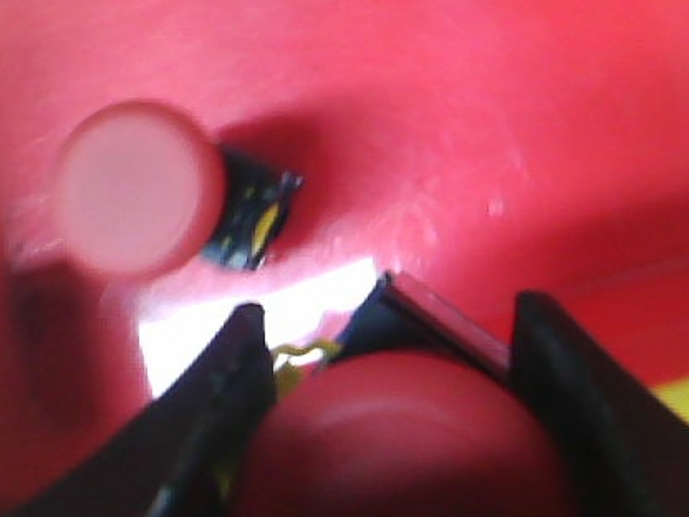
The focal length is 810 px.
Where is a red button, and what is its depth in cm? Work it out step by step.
Position in the image: (138, 179)
Edges: (138, 101), (138, 277)
Size in pixels = 277 − 101 = 176 px
Real size ≈ 3.7 cm
Distance from the camera = focal length × real size ÷ size in pixels = 810 × 3.7 ÷ 176 = 17.0 cm
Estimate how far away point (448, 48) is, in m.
0.249
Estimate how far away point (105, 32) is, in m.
0.261
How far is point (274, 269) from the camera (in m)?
0.246
